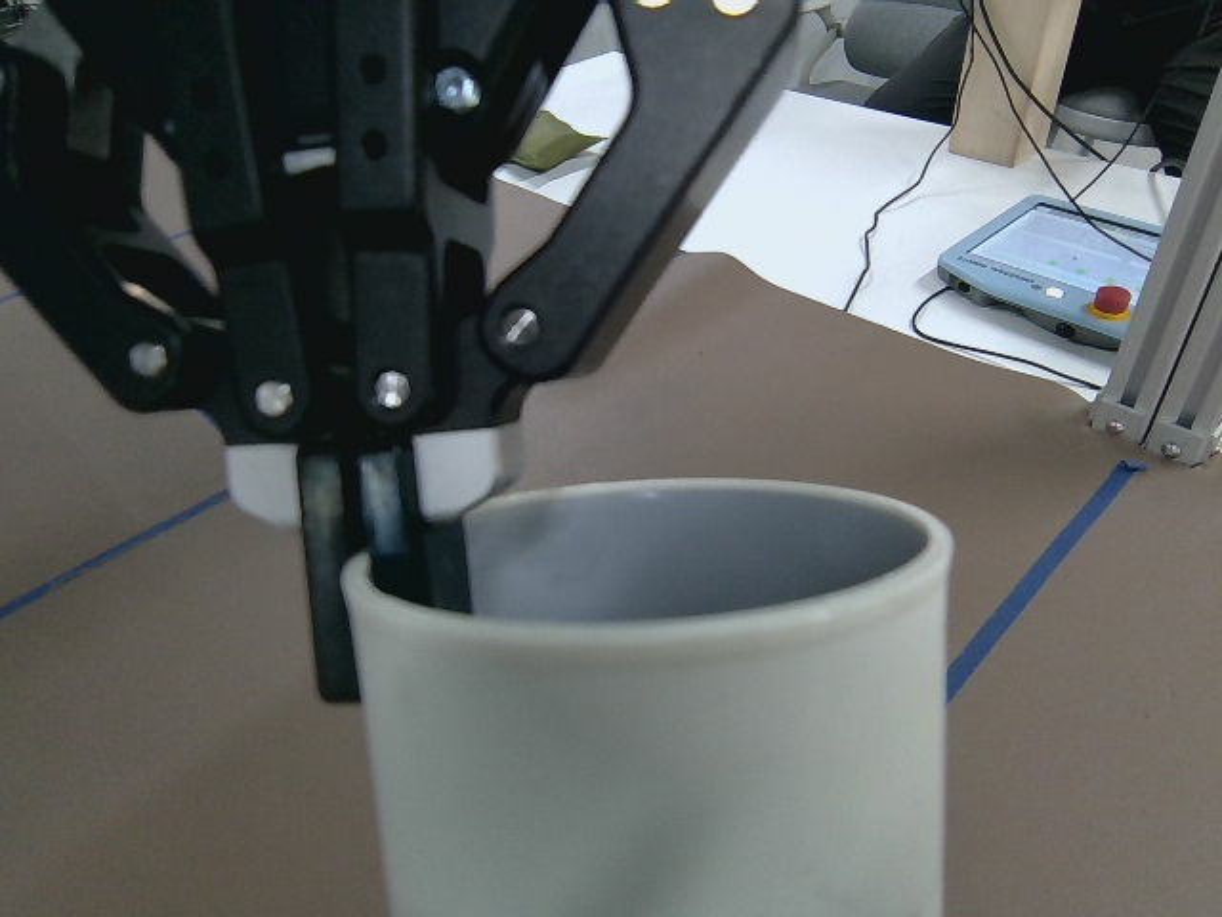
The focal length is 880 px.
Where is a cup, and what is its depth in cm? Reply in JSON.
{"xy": [680, 717], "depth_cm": 10.9}
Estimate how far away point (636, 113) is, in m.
0.118
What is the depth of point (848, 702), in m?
0.115
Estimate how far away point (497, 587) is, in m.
0.169
